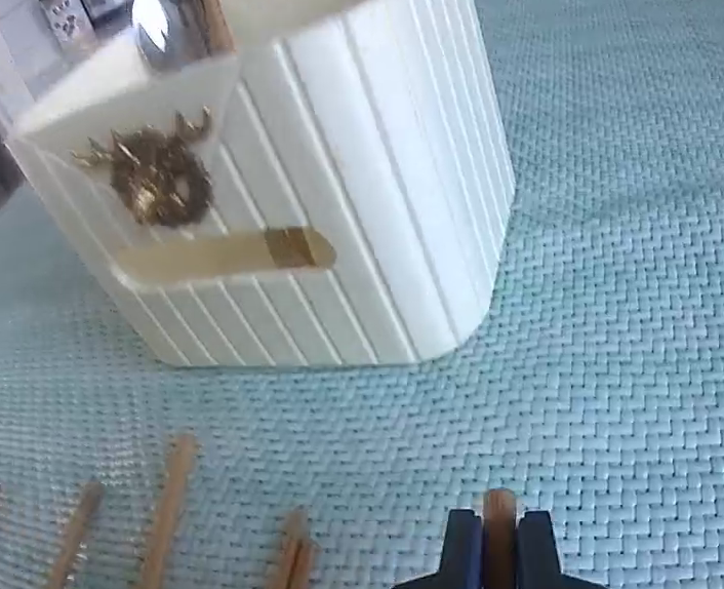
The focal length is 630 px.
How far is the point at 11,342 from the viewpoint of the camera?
35.8cm

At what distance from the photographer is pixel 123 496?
229 mm

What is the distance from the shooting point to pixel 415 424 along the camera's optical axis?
20.4 centimetres

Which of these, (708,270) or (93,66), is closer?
(708,270)

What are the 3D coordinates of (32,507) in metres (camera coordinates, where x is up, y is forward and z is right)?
(-0.089, 0.247, -0.155)

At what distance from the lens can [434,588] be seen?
0.276 ft

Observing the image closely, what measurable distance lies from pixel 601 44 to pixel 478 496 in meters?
0.319

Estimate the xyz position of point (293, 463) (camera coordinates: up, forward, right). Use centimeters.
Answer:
(-5.7, 21.1, -2.5)

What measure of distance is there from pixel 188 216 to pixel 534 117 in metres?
0.207

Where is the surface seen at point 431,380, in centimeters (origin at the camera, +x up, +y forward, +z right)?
(-2.9, 21.5, 2.4)

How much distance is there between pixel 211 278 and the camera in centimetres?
21.9

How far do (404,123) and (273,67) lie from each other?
0.040 m

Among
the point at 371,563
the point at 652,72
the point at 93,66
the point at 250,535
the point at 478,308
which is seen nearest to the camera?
the point at 371,563

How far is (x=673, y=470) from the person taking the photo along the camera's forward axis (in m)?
0.158

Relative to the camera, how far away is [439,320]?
20.8cm

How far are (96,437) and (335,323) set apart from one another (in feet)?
0.438

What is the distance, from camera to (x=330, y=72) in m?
0.149

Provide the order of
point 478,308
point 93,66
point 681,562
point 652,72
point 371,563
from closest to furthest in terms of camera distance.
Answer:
point 681,562 → point 371,563 → point 478,308 → point 93,66 → point 652,72

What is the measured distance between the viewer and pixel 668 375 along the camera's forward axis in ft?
0.597

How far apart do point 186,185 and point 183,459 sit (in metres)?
0.105

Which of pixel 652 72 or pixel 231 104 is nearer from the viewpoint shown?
pixel 231 104

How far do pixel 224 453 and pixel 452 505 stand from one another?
91mm

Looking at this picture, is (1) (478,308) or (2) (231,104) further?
(1) (478,308)
